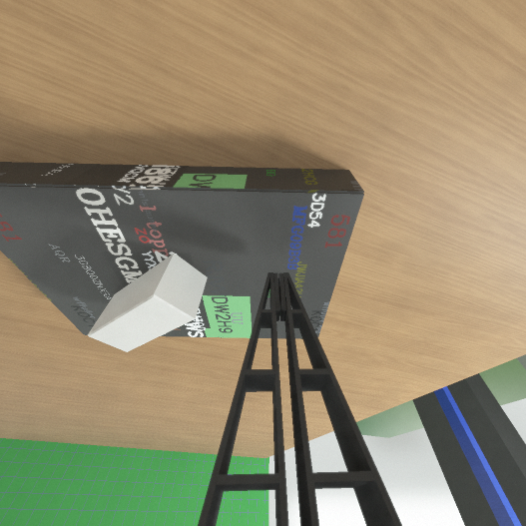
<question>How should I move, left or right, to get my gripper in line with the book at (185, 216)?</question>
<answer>To bring the tool in line with the book at (185, 216), nudge it left.</answer>
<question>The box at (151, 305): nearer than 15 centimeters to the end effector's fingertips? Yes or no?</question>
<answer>yes</answer>
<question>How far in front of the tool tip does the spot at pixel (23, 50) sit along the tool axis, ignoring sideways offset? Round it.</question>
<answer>The spot at pixel (23, 50) lies ahead of the gripper tips, along the gripper axis, by 5 centimeters.</answer>
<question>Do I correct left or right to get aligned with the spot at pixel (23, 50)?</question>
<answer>Horizontally, the spot at pixel (23, 50) is offset from the gripper to the left.</answer>
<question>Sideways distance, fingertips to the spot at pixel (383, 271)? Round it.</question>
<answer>Compared with the fingertips, the spot at pixel (383, 271) sits off to the side by 9 centimeters right.</answer>
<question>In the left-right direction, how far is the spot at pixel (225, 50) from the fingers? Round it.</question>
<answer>Relative to the jaws, the side-to-side position of the spot at pixel (225, 50) is 2 centimeters left.</answer>
